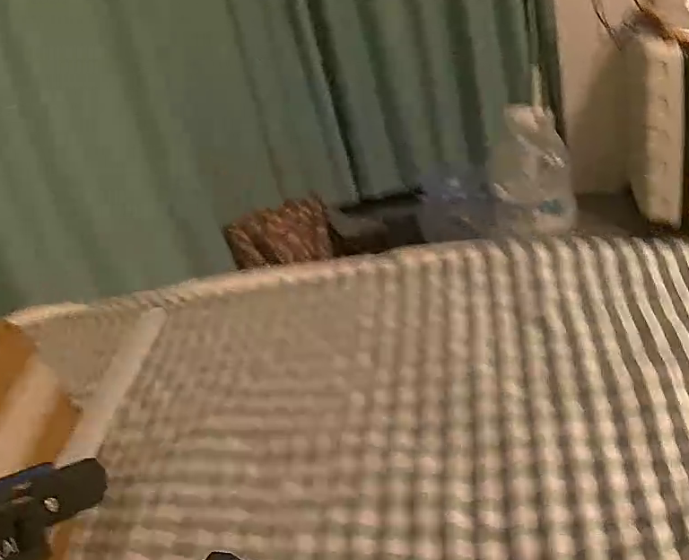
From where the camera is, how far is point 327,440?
1.181 feet

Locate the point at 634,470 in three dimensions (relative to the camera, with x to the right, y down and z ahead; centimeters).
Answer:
(16.1, 10.4, 26.5)

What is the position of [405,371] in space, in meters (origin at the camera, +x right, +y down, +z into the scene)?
(0.043, 0.065, 0.388)

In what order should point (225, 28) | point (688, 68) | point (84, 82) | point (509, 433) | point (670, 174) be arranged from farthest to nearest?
point (225, 28) → point (670, 174) → point (688, 68) → point (84, 82) → point (509, 433)

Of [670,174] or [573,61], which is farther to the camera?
[573,61]

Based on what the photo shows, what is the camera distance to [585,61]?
166.7 centimetres

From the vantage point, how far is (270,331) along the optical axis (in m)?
0.478

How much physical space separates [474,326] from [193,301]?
29.6 cm

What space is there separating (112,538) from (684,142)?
159.8 cm

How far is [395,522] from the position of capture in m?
0.291

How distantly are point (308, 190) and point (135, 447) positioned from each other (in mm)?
1719

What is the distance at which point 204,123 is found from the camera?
1.494 metres

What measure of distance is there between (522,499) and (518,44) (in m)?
1.820

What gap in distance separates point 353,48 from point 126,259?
121.7 cm

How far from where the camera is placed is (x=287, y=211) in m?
1.790

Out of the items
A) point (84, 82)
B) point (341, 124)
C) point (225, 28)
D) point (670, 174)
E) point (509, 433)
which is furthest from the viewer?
point (341, 124)

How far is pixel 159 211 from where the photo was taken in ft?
4.174

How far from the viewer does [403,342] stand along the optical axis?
1.352 ft

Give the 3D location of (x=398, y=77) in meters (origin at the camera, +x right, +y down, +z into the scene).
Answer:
(0.165, -0.753, 1.953)

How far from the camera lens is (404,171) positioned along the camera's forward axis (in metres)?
2.160

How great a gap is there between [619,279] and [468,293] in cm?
12.3

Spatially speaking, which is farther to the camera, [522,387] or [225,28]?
[225,28]
